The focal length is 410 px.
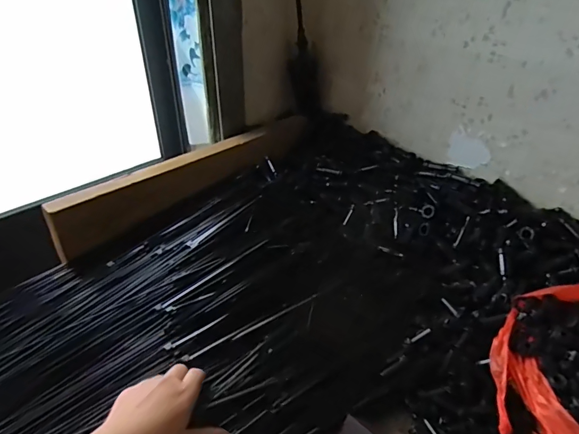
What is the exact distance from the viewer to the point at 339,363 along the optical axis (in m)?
0.52

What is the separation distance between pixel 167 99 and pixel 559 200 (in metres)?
0.88

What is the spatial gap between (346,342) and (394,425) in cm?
10.7

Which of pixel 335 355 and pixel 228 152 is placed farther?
pixel 228 152

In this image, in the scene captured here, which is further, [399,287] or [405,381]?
[399,287]

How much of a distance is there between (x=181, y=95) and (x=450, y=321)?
798mm

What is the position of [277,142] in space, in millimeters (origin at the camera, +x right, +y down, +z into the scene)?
(-28, -169, 937)

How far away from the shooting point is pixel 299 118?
944 mm

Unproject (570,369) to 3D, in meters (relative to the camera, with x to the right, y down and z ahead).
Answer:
(0.308, 0.168, 0.449)

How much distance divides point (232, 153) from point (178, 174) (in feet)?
0.41

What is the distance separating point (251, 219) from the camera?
66.4 cm

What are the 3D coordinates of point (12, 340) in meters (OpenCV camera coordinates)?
(-0.378, 0.168, 0.565)

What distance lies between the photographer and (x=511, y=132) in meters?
0.72

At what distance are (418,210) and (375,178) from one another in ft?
0.40

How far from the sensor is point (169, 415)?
0.39 metres

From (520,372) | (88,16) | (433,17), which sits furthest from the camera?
(88,16)

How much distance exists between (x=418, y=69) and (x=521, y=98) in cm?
19.3

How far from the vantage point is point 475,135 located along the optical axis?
77.1 centimetres

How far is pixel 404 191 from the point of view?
0.81 m

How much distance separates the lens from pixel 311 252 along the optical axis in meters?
0.61

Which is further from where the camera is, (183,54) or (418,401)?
(183,54)

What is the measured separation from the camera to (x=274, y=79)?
89.3 cm

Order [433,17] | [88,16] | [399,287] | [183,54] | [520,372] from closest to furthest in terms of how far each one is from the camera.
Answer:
[520,372] < [399,287] < [433,17] < [183,54] < [88,16]
